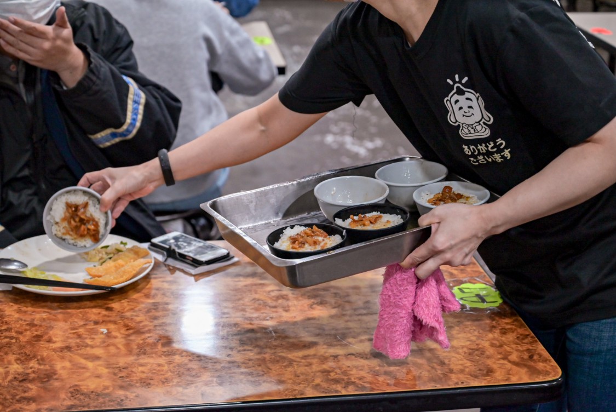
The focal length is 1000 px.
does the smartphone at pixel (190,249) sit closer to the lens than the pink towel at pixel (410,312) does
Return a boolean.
False
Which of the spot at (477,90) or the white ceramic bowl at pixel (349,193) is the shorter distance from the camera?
The spot at (477,90).
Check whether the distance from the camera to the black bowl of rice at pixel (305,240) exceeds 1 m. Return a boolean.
True
